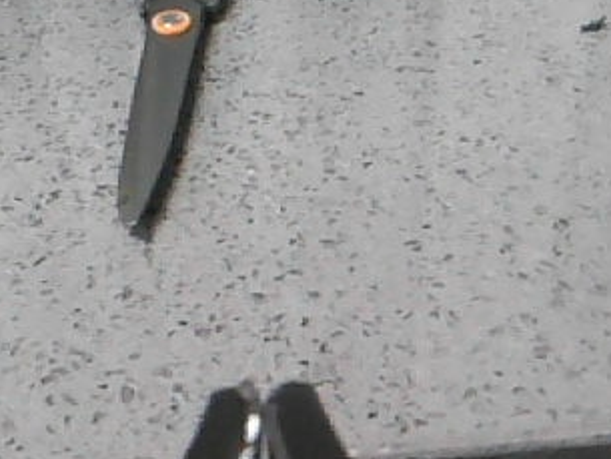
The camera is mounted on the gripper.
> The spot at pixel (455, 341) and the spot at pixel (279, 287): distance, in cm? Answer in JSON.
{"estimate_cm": 3.7}
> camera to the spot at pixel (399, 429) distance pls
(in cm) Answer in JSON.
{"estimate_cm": 17.1}
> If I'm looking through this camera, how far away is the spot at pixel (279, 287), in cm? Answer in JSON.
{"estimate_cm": 19.9}
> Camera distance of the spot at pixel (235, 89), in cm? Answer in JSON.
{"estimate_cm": 25.8}
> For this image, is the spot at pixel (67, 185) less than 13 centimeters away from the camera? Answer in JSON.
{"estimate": false}
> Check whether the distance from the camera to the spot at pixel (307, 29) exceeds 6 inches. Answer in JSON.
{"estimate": true}
